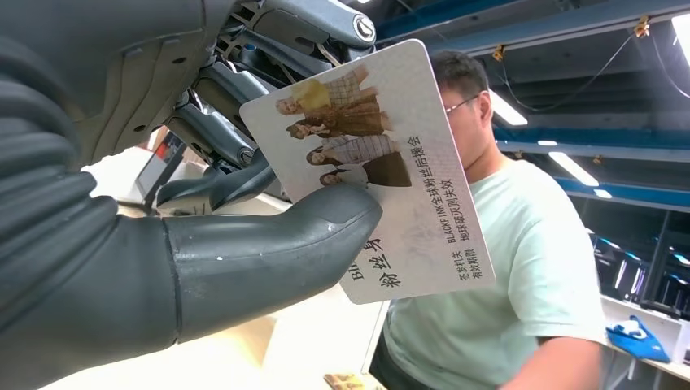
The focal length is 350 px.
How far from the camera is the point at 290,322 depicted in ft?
1.67

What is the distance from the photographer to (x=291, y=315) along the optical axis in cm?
50.8

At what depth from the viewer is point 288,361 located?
0.52 meters

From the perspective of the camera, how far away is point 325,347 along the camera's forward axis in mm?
546

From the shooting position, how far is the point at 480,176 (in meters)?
0.71
